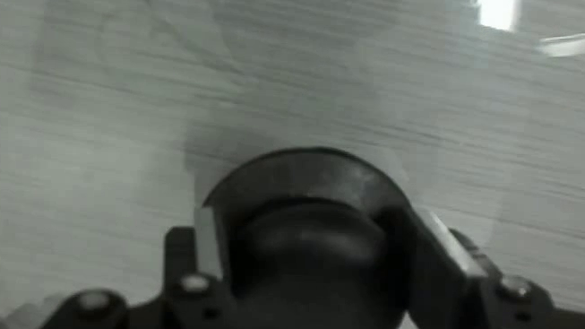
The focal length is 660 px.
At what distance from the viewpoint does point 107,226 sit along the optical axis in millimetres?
213

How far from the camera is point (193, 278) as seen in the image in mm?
125

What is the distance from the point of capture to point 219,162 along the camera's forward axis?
20.5 cm

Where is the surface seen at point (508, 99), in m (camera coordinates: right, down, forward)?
(0.060, -0.018, 0.199)

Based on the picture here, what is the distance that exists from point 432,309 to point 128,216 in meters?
0.104

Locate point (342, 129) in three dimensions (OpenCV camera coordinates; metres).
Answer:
(0.014, -0.010, 0.202)

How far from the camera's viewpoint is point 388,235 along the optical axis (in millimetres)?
163

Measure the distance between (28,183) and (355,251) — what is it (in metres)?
0.114

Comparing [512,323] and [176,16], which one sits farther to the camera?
[176,16]

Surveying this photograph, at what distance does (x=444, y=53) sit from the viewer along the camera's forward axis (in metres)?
0.193

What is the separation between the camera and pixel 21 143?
20.1 cm

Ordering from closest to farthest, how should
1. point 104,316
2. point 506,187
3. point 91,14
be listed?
point 104,316
point 91,14
point 506,187

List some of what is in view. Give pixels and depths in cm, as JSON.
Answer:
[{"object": "lid", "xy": [79, 122], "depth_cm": 19.9}]

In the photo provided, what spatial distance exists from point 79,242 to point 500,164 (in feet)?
0.446

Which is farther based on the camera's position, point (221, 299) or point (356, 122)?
point (356, 122)

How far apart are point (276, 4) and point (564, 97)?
85mm

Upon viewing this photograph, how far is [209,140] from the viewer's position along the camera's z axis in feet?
0.663

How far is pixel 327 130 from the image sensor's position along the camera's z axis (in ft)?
0.661
